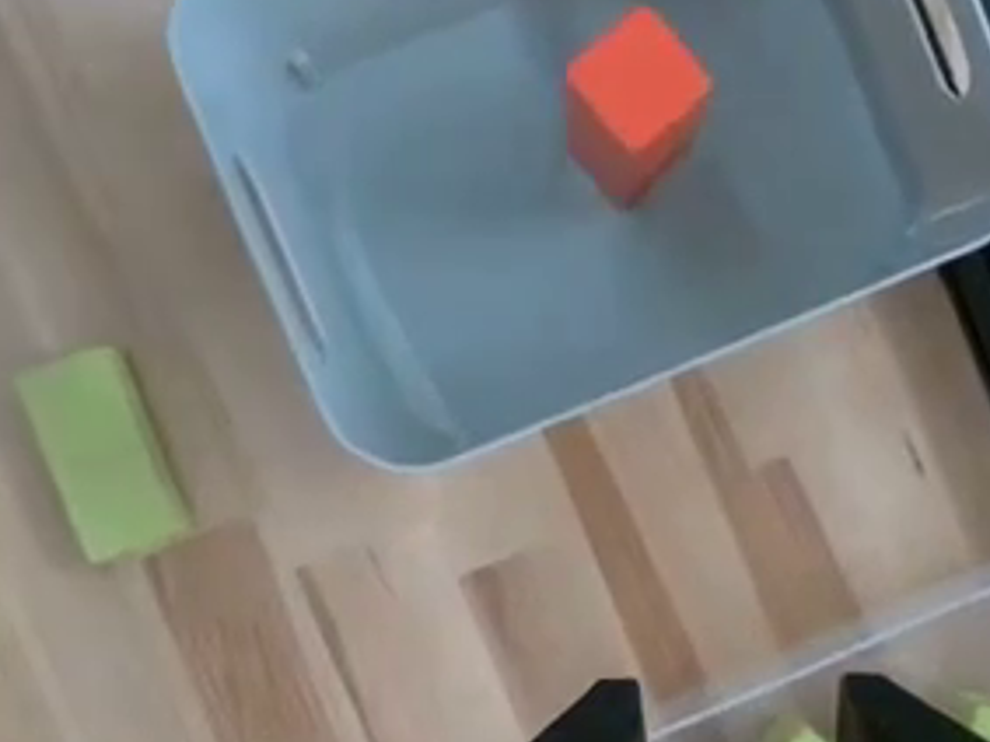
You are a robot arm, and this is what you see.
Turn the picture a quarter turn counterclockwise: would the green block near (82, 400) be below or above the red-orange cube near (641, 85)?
below
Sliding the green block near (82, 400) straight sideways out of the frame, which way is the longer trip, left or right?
right
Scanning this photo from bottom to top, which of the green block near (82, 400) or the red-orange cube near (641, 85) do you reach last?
the red-orange cube
